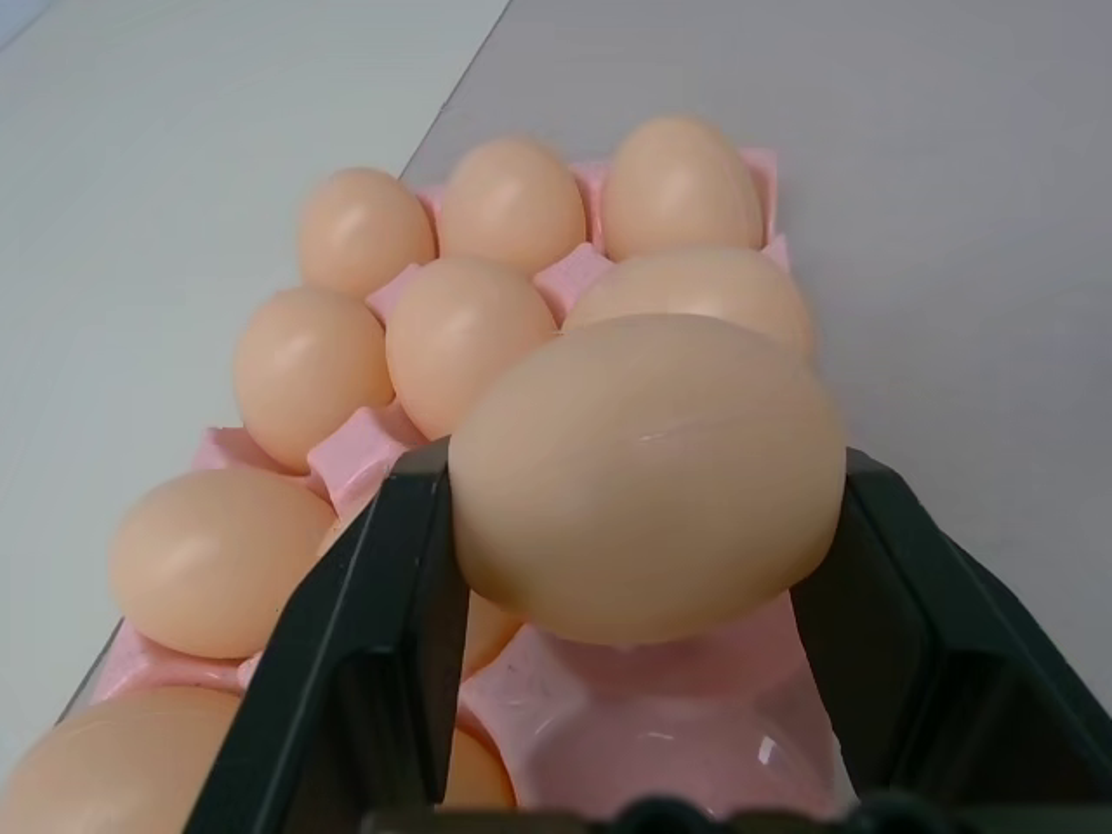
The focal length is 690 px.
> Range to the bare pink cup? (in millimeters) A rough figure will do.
108 mm
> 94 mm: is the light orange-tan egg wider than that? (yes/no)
no
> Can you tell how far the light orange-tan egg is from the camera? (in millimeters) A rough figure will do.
71 mm
